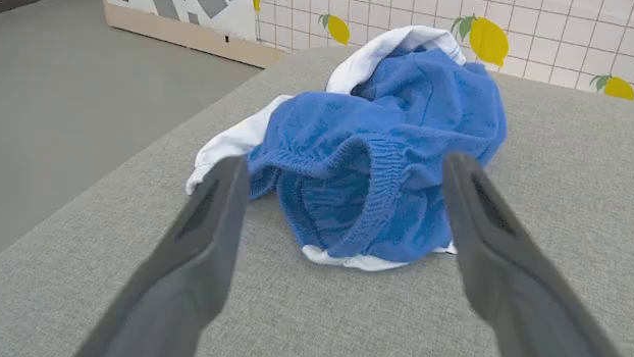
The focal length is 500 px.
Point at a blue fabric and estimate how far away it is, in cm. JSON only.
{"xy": [353, 150], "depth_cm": 25.4}
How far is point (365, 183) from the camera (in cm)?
26.6
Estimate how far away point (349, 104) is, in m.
0.280
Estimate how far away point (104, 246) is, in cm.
30.8
